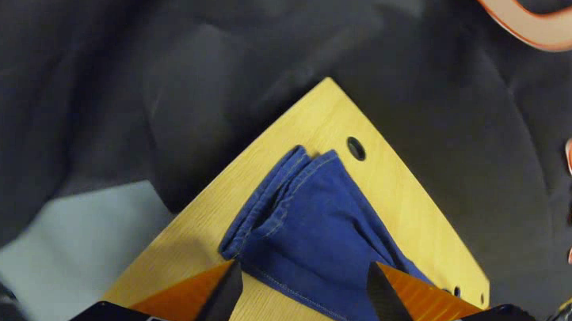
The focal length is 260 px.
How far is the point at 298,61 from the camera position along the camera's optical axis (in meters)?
0.529

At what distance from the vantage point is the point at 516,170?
42.5 centimetres

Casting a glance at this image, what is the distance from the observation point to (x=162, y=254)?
0.630 ft

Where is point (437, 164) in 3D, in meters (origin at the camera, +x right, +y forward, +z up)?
(0.380, 0.556, -0.010)

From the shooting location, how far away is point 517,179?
1.420ft

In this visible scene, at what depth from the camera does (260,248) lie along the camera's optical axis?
253 mm

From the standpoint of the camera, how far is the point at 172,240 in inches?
8.07

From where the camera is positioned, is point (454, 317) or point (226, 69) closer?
point (454, 317)

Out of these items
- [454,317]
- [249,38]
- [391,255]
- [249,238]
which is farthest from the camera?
[249,38]

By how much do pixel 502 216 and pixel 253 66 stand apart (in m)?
0.817

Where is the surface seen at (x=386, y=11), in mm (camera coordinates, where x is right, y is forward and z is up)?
(189, 388, 335)

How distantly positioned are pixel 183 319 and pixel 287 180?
262 mm

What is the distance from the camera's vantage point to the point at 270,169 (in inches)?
13.04

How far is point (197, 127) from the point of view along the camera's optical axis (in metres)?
0.648

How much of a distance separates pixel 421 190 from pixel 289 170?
448 mm

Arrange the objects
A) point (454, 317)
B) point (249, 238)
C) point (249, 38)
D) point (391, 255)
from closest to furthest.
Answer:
point (454, 317)
point (249, 238)
point (391, 255)
point (249, 38)

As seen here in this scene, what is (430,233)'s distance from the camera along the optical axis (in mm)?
526

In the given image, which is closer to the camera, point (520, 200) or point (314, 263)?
point (314, 263)

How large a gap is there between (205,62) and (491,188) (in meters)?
0.799

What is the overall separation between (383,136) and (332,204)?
12.74 inches

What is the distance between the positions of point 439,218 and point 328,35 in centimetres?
60.9

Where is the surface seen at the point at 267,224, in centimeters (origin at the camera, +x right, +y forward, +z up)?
(-2.1, 26.8, -8.0)

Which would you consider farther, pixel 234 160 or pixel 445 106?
pixel 445 106
